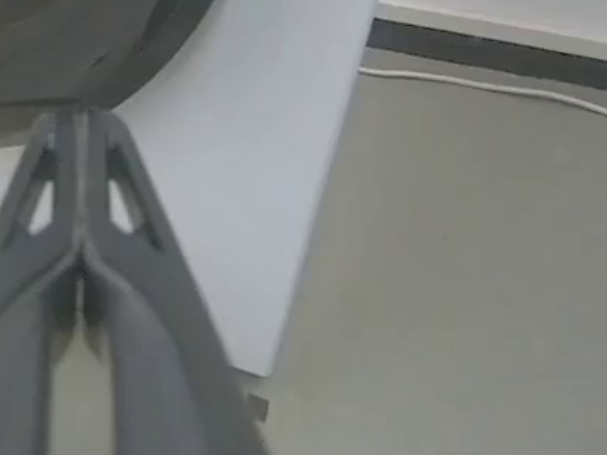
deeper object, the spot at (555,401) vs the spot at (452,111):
The spot at (452,111)
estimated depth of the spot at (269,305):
22.8 in
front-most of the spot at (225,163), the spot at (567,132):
The spot at (225,163)
